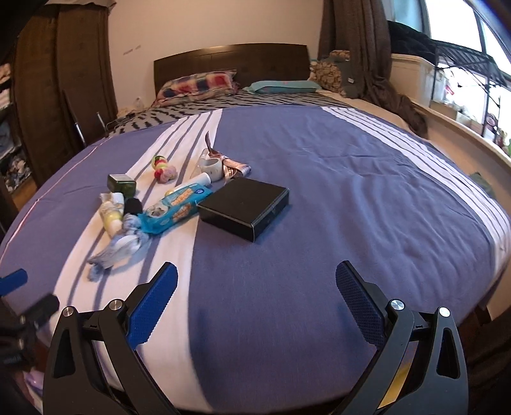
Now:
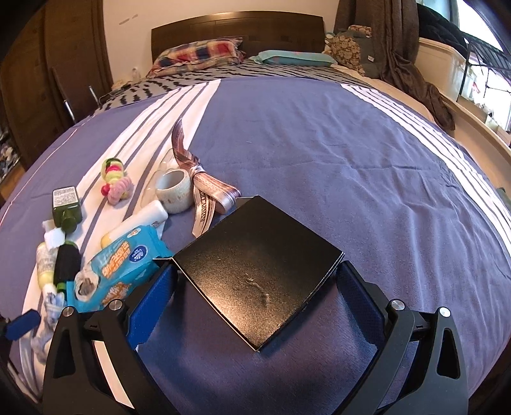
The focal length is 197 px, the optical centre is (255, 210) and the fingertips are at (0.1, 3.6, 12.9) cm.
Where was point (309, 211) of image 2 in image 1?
[289, 173]
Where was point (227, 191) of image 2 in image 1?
[243, 166]
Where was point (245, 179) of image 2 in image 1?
[252, 164]
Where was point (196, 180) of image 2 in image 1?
[225, 161]
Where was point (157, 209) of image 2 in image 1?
[205, 176]
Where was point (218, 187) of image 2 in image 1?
[238, 164]
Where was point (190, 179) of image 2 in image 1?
[221, 161]
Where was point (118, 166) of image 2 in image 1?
[164, 160]
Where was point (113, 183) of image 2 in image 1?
[164, 168]
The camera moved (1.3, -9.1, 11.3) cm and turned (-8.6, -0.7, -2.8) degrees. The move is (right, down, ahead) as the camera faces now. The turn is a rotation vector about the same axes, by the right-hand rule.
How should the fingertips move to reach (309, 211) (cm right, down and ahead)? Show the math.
Same point in image 1: (289, 173)
Lens distortion: small
With the camera's turn undone = (289, 173) rotated by (8.6, 0.7, 2.8) degrees = (295, 143)
Shift in y = 143 - 211 = -68 px
Pixels from centre = 143 - 210 = -67 px
Depth = (focal length * move down - pixels from centre * move ahead) / shift = (197 * (-9.1) - (-67) * 11.3) / (-68) = (-1792.7 - (-757.1)) / (-68) = -1035.6 / (-68) = 15.2 cm
Right of the camera: about 4.3 cm
Down from the camera: about 0.1 cm
From the fingertips = (right, down, depth) - fingertips = (4.3, 0.1, 15.2) - (0.1, 3.6, 12.9) = (4.2, -3.5, 2.3) cm
Between the fingers? no
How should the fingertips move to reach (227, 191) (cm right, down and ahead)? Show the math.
Same point in image 1: (243, 166)
Lens distortion: small
With the camera's turn undone = (243, 166) rotated by (8.6, 0.7, 2.8) degrees = (248, 133)
Shift in y = 133 - 191 = -58 px
Pixels from centre = 133 - 210 = -77 px
Depth = (focal length * move down - pixels from centre * move ahead) / shift = (197 * (-9.1) - (-77) * 11.3) / (-58) = (-1792.7 - (-870.1)) / (-58) = -922.6 / (-58) = 15.9 cm
Right of the camera = (x - centre x) * depth / focal length = (227 - 255) * 15.9 / 197 = -2.3 cm
Down from the camera = (y - centre y) * depth / focal length = (191 - 210) * 15.9 / 197 = -1.5 cm
From the fingertips = (right, down, depth) - fingertips = (-2.3, -1.5, 15.9) - (0.1, 3.6, 12.9) = (-2.4, -5.1, 3.0) cm
Between the fingers? no
